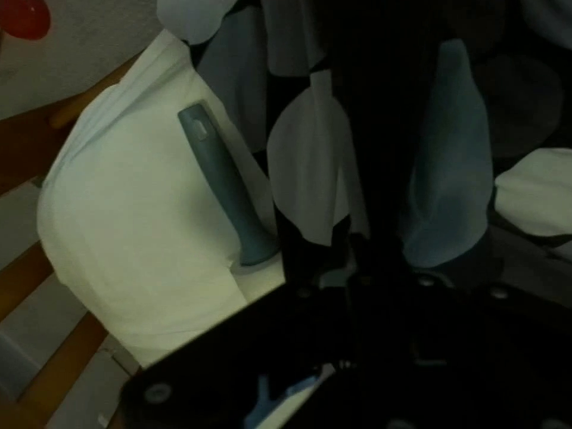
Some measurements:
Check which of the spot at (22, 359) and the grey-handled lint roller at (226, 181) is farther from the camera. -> the spot at (22, 359)
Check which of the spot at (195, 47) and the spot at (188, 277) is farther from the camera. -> the spot at (188, 277)
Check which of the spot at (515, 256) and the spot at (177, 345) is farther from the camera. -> the spot at (177, 345)
